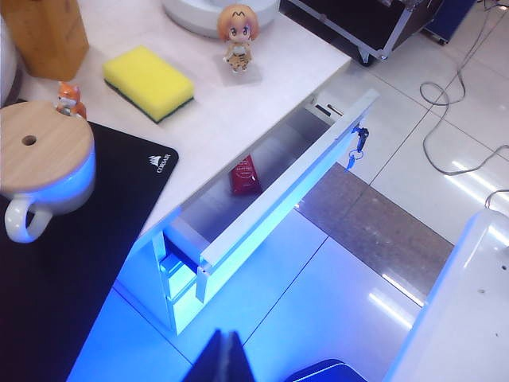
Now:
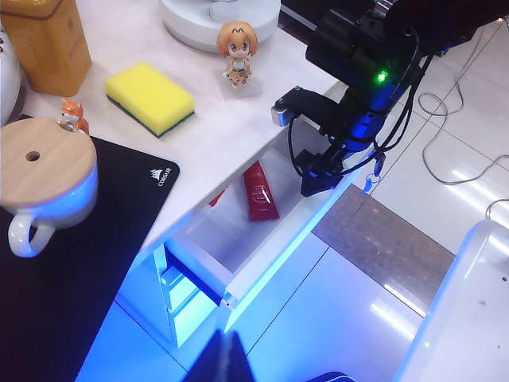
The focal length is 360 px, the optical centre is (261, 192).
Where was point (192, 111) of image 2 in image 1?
[192, 97]
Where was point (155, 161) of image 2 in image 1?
[154, 147]
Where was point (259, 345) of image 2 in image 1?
[258, 333]
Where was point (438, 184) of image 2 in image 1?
[438, 174]
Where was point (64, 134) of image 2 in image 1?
[60, 119]
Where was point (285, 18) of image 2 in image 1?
[287, 4]
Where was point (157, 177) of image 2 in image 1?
[155, 163]
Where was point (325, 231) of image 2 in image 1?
[325, 221]
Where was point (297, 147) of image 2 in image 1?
[297, 135]
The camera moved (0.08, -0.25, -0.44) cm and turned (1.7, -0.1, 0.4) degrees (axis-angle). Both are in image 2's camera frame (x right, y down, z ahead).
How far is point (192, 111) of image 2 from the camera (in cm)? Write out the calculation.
Same point in image 1: (192, 97)
Lens distortion: small
Corrected for the turn = (192, 97) rotated by (-1.7, 0.1, -0.4) degrees = (193, 109)
Disparity in y = 109 − 111 = -2 px, too small to triangulate
Depth by eye ≈ 51.5 cm
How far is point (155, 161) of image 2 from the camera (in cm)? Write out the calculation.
Same point in image 1: (154, 147)
Lens distortion: small
Corrected for the turn = (154, 147) rotated by (-1.7, 0.1, -0.4) degrees = (155, 159)
Disparity in y = 159 − 161 = -2 px, too small to triangulate
Depth by eye ≈ 45.5 cm
